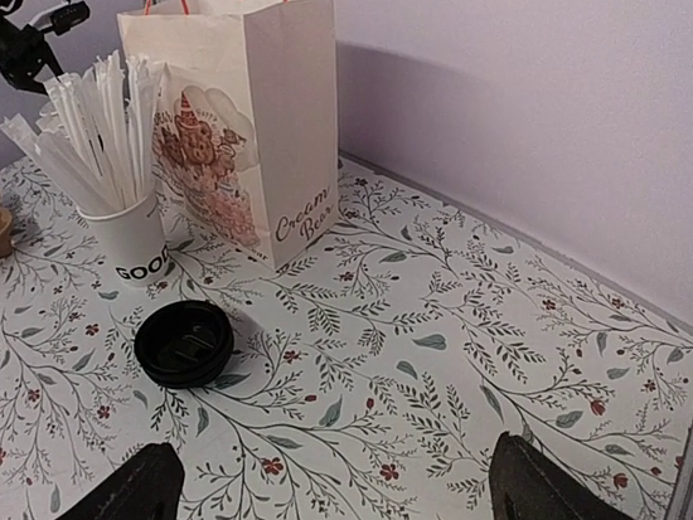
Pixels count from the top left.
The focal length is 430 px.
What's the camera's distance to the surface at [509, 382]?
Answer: 35.9 cm.
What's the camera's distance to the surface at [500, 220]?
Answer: 54.3 cm.
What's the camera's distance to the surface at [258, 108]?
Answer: 33.6 cm.
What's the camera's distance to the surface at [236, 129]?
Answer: 35.5 cm.
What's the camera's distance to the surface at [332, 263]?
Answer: 47.1 cm.
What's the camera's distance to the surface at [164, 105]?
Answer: 38.6 cm.
